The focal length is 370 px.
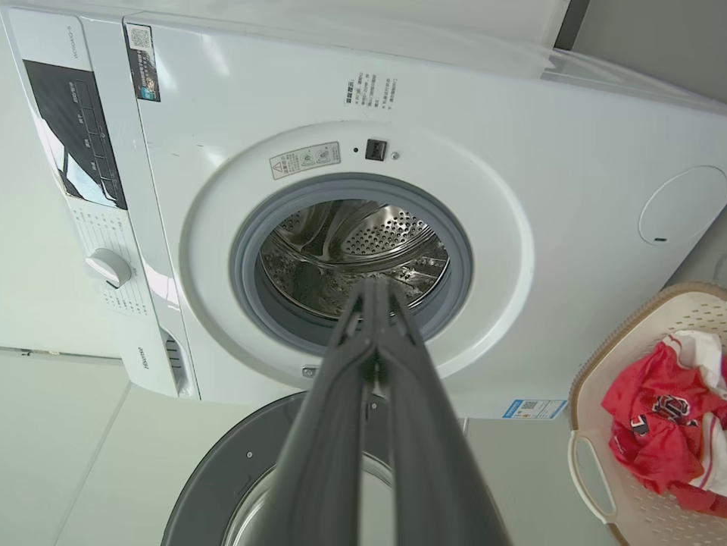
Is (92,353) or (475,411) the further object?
(92,353)

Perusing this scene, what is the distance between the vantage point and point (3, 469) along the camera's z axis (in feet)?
3.65

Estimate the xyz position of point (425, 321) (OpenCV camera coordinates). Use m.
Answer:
(0.098, 0.077, 0.606)

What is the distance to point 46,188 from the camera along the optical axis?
1051mm

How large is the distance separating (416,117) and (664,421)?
460mm

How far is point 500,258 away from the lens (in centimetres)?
51.7

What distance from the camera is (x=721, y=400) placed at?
0.42m

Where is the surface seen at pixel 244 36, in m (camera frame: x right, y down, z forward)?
(-0.106, -0.210, 0.333)

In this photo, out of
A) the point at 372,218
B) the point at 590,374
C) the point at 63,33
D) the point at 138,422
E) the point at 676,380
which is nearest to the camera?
the point at 63,33

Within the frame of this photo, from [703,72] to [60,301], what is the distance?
1.80m

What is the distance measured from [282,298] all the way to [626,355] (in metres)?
0.51

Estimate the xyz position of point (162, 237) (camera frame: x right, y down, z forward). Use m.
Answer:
(-0.251, -0.044, 0.472)

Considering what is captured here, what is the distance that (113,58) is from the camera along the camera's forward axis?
345 mm

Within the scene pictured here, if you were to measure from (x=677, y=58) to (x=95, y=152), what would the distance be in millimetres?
833

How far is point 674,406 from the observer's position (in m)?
0.44

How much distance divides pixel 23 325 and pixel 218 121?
1.55 m

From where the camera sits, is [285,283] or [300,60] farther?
[285,283]

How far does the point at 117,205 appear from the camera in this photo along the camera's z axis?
44.6 centimetres

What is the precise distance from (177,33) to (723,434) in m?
0.71

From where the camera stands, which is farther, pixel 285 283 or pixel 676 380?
pixel 285 283

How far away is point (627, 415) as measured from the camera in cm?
46.6

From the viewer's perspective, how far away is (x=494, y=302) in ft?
1.86

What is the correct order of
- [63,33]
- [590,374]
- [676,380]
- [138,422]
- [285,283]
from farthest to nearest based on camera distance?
[138,422] > [285,283] > [590,374] > [676,380] > [63,33]
